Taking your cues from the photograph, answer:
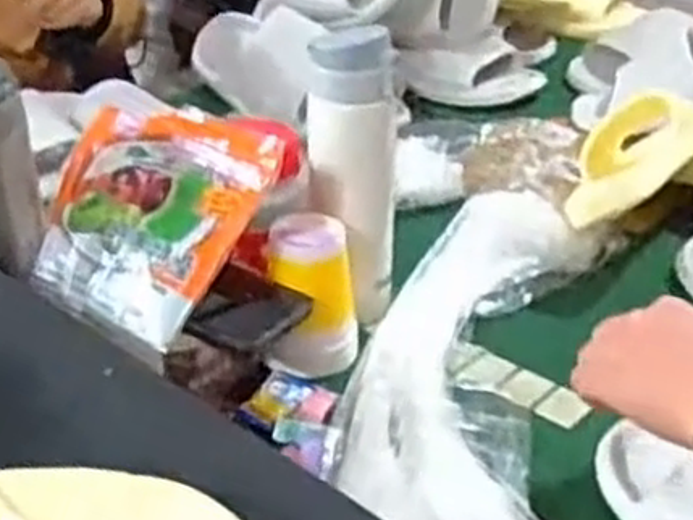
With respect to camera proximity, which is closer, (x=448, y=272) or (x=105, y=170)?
(x=105, y=170)

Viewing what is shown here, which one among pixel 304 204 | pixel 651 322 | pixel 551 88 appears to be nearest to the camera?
pixel 651 322

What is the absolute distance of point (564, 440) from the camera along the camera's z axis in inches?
30.26

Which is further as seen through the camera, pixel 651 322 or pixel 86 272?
pixel 86 272

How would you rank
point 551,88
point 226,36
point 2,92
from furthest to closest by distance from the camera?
point 551,88 → point 226,36 → point 2,92

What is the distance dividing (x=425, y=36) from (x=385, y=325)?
52.5 cm

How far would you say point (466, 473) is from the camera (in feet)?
2.298

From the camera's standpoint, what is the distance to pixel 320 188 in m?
0.836

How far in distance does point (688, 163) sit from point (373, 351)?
0.384m

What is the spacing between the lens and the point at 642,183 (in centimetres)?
95.5

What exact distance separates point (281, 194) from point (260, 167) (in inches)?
3.93

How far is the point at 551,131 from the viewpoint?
3.954ft

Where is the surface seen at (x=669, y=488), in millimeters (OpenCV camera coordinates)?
(187, 132, 689)

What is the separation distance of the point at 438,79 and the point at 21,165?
597mm

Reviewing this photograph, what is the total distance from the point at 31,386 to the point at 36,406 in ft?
0.061

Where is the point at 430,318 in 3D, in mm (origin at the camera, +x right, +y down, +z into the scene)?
(61, 43, 850)

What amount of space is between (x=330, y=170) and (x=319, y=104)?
49mm

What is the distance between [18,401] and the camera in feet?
2.090

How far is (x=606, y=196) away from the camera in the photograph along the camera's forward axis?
0.965m

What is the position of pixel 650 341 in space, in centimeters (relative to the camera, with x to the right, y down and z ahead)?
(17.2, 4.6, 66.7)

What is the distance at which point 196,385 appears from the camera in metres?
0.789

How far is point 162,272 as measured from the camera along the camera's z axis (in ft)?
2.487

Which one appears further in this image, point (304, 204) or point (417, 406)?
point (304, 204)
